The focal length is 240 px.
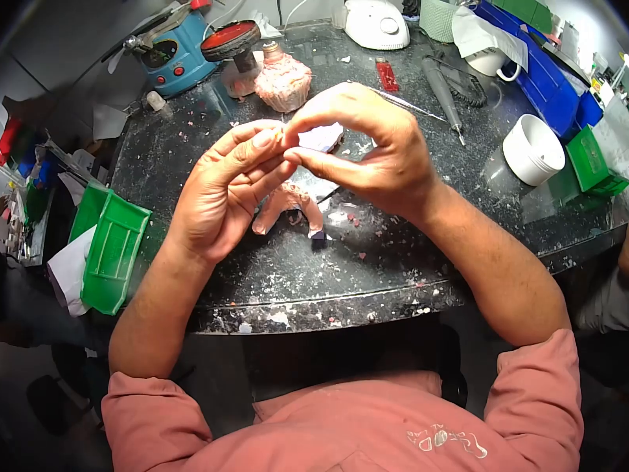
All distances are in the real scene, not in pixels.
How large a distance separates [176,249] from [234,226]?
0.059 m

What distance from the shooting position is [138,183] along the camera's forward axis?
32.9cm

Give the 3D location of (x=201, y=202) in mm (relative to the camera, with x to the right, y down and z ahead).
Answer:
(-91, -27, 178)

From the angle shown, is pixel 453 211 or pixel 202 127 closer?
pixel 453 211

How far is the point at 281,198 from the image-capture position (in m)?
0.262

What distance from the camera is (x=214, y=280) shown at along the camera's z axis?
270 mm

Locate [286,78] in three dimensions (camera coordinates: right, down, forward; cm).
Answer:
(-3.6, -19.9, 25.8)

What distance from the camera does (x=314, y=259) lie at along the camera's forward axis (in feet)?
0.854

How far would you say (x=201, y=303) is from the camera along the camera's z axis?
266 millimetres

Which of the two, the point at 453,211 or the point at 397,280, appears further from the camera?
the point at 397,280

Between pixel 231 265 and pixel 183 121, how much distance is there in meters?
0.286

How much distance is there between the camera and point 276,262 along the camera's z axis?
0.869ft

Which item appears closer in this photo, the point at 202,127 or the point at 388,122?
the point at 388,122

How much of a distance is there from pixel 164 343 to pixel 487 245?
1.105ft

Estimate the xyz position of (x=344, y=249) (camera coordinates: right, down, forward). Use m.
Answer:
(0.032, 0.015, 0.259)

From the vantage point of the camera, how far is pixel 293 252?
265mm

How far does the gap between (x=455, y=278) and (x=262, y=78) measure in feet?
1.123

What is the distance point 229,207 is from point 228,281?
0.095 metres

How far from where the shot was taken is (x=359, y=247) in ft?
0.843

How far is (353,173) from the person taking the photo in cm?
17.0

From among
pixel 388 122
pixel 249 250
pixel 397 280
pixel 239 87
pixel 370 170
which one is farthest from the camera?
pixel 239 87

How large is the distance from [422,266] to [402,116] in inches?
6.41

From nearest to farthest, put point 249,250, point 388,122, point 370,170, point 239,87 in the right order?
point 388,122 < point 370,170 < point 249,250 < point 239,87
